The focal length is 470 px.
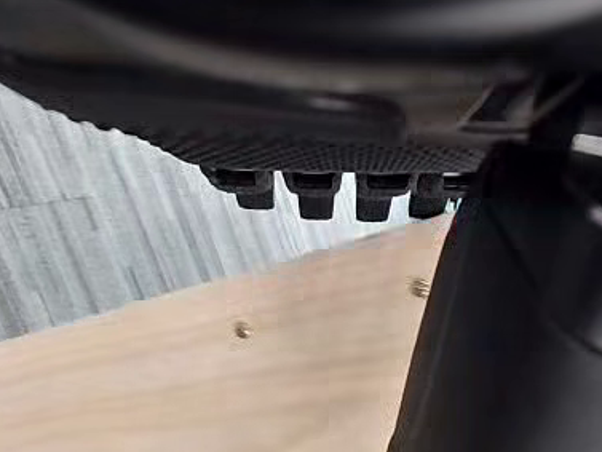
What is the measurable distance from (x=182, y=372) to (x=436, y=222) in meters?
0.146

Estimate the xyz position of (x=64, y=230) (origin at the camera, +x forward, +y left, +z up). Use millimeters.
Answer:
(882, 409, -10)

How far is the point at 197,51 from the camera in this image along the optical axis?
0.167ft

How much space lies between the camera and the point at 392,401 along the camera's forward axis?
19.3 cm

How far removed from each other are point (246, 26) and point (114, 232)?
0.984m

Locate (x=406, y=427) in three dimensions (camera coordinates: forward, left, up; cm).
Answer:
(6.9, -1.6, -3.0)

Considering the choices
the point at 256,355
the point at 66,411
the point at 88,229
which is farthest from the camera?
the point at 88,229

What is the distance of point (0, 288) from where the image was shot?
77.4 centimetres

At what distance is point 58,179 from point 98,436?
0.730 m

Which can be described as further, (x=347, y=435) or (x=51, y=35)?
(x=347, y=435)

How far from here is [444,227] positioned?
0.181m

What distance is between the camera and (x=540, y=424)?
43 millimetres

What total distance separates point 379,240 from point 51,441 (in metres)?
0.230

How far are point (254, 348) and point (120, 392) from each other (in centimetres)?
8.9

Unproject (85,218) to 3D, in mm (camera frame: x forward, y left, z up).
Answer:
(920, 390, 13)

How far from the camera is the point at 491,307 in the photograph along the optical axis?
0.162 feet

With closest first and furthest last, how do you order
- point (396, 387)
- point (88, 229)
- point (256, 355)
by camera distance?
point (396, 387)
point (256, 355)
point (88, 229)

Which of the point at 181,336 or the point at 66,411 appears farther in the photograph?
the point at 66,411

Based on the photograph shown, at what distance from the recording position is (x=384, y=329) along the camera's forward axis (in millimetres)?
194

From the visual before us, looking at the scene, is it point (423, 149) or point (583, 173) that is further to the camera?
point (423, 149)

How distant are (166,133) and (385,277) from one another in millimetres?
136

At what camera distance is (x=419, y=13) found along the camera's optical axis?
0.044 metres

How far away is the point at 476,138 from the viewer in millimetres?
60
